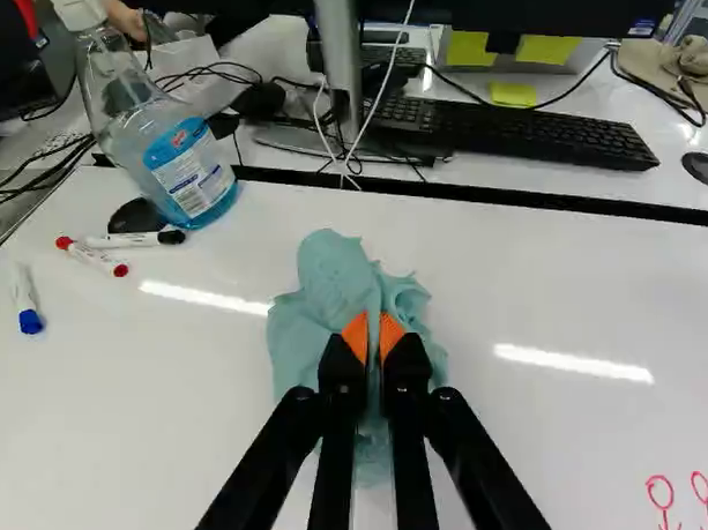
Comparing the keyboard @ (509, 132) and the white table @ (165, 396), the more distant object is the keyboard.
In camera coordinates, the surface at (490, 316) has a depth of 287 millimeters.
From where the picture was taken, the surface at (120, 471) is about 225 millimeters away.
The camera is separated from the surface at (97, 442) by 239 millimeters.
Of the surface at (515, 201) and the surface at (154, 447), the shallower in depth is the surface at (154, 447).
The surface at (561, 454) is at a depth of 210 millimeters.
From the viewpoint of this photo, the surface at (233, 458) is 229 millimeters away.
